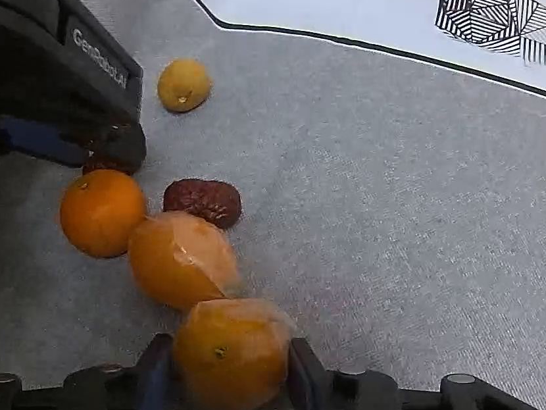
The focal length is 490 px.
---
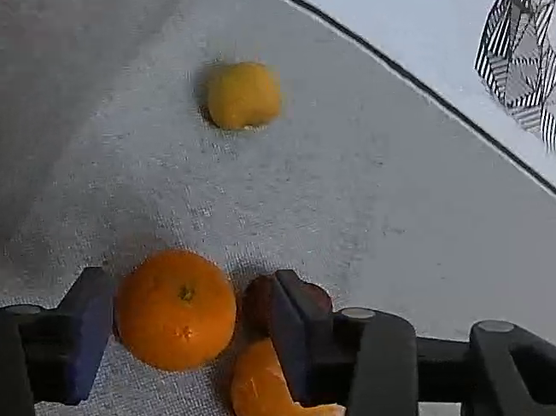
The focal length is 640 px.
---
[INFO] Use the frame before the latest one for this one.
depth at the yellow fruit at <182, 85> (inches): 9.7
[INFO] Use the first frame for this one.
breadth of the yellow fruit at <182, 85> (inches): 1.1
